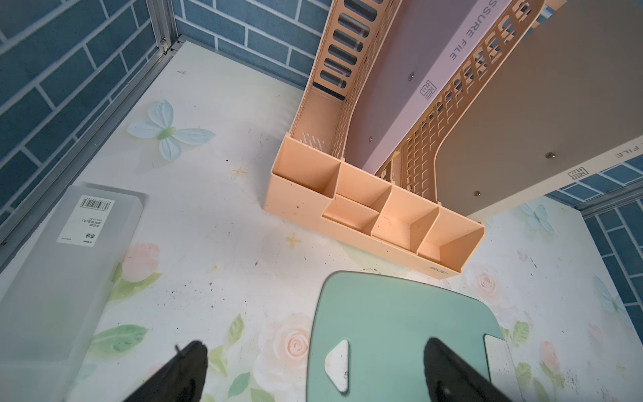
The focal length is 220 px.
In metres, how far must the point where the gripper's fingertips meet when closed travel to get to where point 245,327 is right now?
0.22

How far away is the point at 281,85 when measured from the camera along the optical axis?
1.587 feet

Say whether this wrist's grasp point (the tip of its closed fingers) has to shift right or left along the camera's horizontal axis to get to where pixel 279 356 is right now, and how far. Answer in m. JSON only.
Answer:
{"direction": "left", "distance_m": 0.043}

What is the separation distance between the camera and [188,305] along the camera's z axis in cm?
27.1

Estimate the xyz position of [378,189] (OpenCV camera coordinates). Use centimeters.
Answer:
(9.3, -3.5, 32.7)

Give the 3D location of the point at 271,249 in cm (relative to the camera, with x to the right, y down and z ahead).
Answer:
(-6.2, 4.8, 32.9)

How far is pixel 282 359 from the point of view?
27.7 cm

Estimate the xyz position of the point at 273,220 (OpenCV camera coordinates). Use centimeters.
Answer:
(-6.4, 0.8, 34.7)

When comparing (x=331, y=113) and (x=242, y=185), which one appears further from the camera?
(x=331, y=113)

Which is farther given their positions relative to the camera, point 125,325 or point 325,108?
point 325,108

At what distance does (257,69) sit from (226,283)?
425mm

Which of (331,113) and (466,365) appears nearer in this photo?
(466,365)

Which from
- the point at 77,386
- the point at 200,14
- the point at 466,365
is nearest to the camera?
the point at 466,365

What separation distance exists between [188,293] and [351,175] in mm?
253

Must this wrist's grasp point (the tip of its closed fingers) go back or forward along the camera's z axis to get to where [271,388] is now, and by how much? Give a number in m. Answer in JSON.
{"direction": "forward", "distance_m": 0.167}

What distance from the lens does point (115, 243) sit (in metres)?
0.26

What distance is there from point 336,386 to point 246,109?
444 mm

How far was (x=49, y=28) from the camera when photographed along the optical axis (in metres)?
0.29

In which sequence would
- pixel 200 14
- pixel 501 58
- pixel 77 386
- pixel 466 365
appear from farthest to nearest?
pixel 200 14 > pixel 501 58 > pixel 77 386 > pixel 466 365

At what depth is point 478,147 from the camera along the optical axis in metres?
0.36

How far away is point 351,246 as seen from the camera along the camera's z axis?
37.0 centimetres

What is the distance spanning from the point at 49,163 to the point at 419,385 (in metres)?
0.61

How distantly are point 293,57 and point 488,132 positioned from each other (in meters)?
0.40

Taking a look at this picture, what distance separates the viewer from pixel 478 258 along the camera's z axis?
0.45 meters

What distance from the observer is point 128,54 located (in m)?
0.42

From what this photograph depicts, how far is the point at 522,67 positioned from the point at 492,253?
1.031ft

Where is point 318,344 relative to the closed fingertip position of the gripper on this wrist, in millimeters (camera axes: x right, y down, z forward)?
(5, 108, 200)
